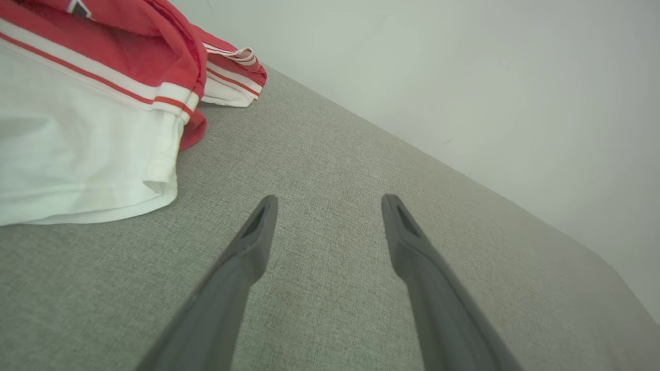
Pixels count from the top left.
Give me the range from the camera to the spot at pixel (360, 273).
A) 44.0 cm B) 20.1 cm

B)

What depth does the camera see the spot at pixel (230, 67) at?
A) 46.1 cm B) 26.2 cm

B)

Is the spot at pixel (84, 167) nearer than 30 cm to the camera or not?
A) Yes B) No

A)

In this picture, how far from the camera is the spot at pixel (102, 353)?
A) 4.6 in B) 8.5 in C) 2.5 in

A)

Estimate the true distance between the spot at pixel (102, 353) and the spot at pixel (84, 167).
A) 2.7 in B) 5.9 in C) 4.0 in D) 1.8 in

C)

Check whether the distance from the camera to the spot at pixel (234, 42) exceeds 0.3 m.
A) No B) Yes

B)

